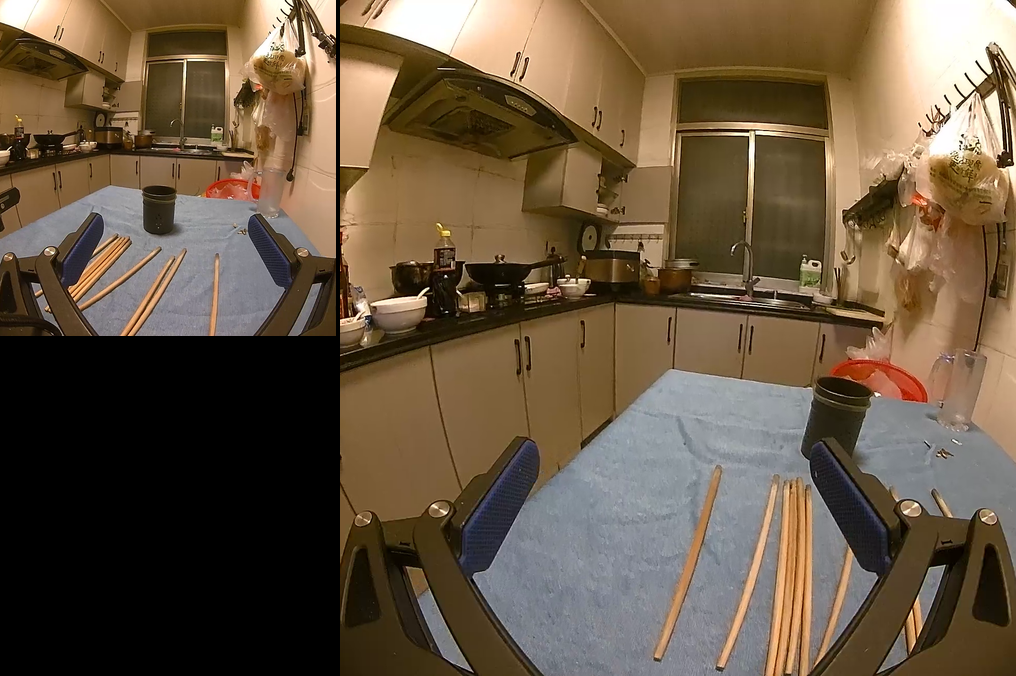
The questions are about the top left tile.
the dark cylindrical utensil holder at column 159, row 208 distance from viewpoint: 37.2 cm
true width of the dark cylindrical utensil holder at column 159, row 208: 7.3 cm
